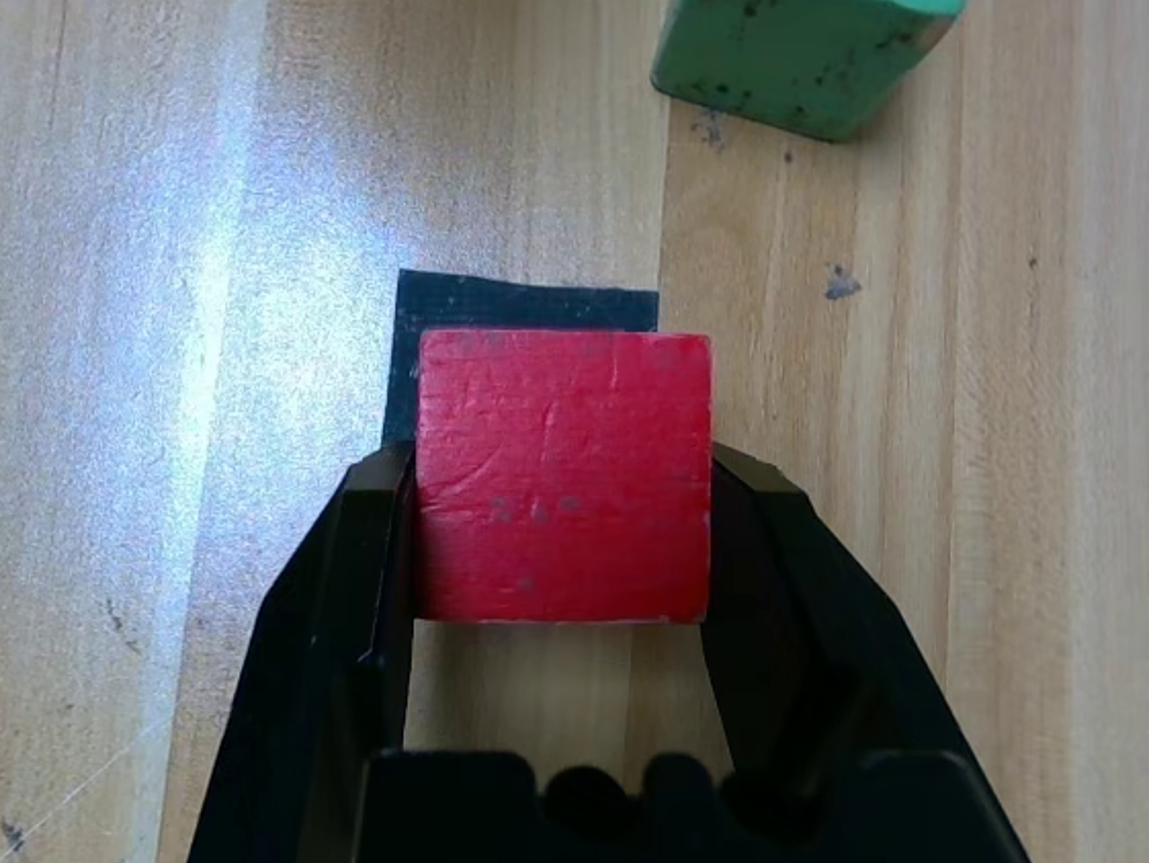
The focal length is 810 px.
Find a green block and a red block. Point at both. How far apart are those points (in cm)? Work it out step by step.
Green block: at (791, 31), depth ≈ 13.8 cm
Red block: at (564, 441), depth ≈ 11.6 cm
Offset across the image ≈ 8.1 cm
Depth offset = 13.8 - 11.6 = 2.2 cm
Total distance = √(offset across the image² + depth offset²) = √(8.1² + 2.2²) = 8.4 cm
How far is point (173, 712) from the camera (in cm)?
14.5
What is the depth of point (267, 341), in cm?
15.6
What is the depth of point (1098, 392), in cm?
15.8
